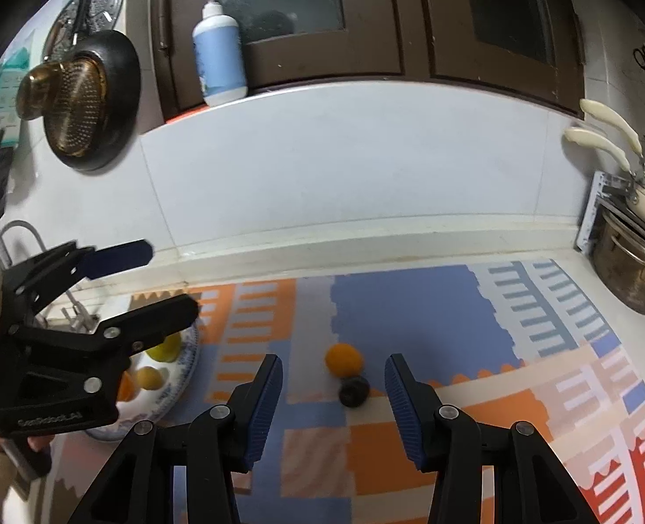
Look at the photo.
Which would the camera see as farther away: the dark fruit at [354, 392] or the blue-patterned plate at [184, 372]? The blue-patterned plate.
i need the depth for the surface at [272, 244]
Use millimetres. 376 millimetres.
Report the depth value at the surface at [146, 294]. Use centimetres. 38.0 centimetres.
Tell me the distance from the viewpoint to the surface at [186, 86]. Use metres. 0.308 metres.
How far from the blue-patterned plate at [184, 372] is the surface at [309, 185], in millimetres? 265 millimetres.
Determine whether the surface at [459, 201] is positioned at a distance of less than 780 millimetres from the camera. Yes.
